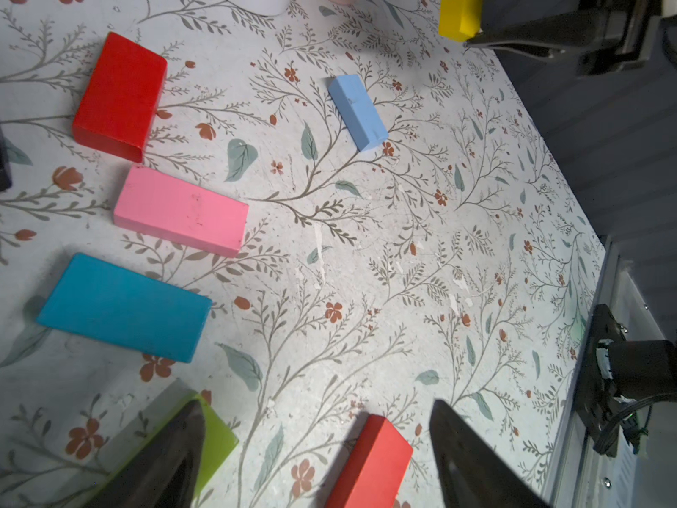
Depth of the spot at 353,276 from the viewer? 21.1 centimetres
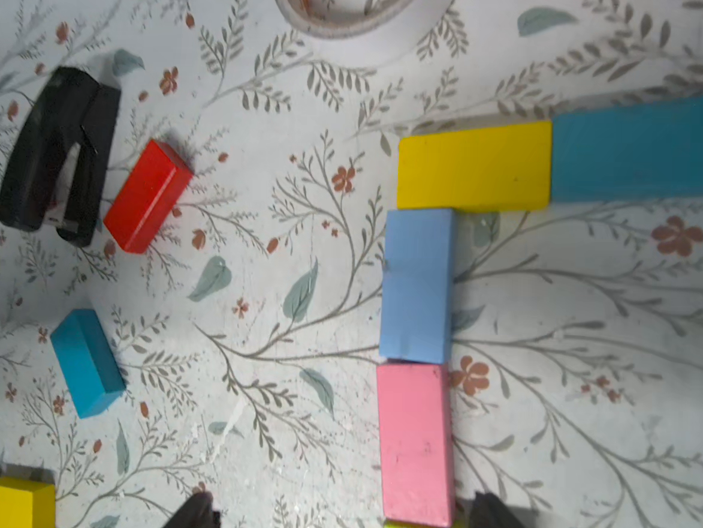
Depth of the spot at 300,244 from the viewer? 21.3 centimetres
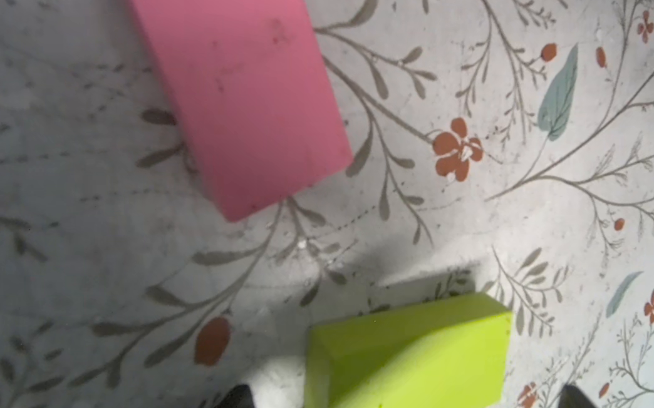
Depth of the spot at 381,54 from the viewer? 10.6 centimetres
